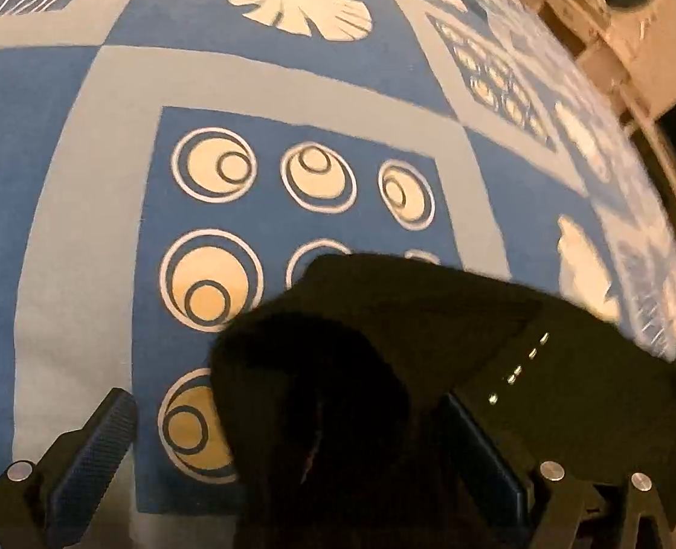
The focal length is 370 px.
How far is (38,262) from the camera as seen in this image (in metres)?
0.096

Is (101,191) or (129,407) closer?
(129,407)

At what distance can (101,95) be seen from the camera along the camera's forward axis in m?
0.130

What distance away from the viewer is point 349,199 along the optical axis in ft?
0.549

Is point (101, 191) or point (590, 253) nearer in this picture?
point (101, 191)

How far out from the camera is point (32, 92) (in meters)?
0.113

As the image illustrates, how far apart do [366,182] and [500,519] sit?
0.151 metres

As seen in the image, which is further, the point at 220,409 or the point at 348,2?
the point at 348,2

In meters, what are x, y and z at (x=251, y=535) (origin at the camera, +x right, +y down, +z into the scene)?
(-0.025, 0.083, 0.094)

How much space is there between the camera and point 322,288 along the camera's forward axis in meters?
0.136

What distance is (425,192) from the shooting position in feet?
0.639

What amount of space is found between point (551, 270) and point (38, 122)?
12.31 inches

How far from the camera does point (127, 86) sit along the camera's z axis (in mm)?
138

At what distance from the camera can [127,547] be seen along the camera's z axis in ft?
0.252

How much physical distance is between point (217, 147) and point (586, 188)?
418 mm

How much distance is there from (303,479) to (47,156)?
0.157m

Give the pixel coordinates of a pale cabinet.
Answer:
[647,127]

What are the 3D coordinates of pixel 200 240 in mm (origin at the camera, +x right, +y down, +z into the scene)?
(-49, -13, 128)
